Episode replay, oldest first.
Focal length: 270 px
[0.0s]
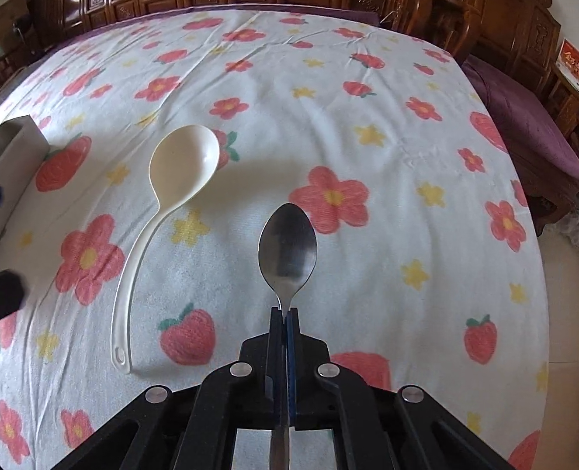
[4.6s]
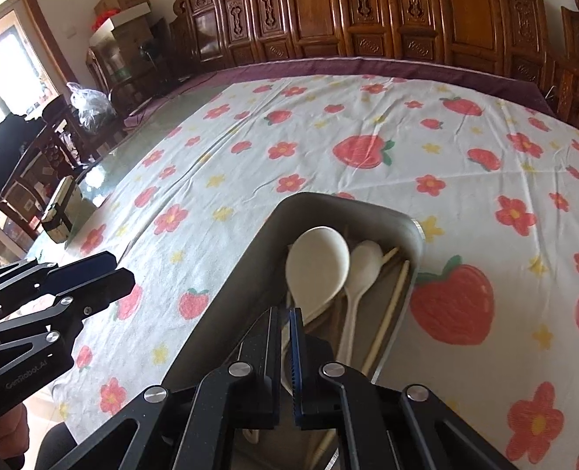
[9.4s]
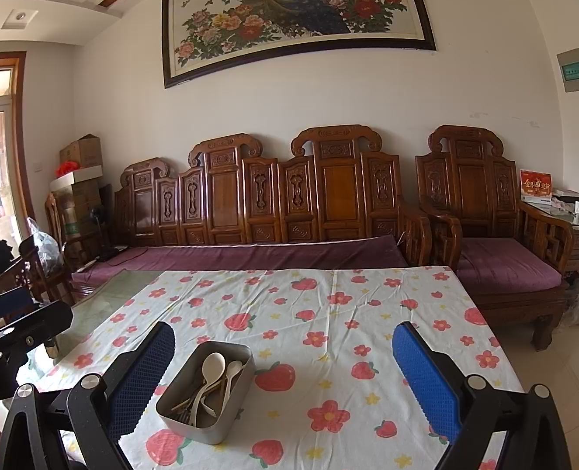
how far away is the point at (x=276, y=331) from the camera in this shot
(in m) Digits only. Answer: 0.613
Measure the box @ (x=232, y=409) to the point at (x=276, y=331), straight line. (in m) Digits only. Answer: 0.260
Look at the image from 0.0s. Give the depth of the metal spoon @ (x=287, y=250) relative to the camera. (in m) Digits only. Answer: 0.130
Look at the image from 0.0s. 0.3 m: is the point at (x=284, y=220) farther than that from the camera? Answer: no
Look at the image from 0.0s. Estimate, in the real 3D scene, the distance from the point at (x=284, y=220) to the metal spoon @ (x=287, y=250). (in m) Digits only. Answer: 0.014
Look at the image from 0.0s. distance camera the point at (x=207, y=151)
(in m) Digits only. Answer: 0.176
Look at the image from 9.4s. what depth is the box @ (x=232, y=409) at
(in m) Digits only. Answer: 0.368
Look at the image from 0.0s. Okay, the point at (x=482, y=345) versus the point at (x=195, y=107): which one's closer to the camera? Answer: point at (x=482, y=345)
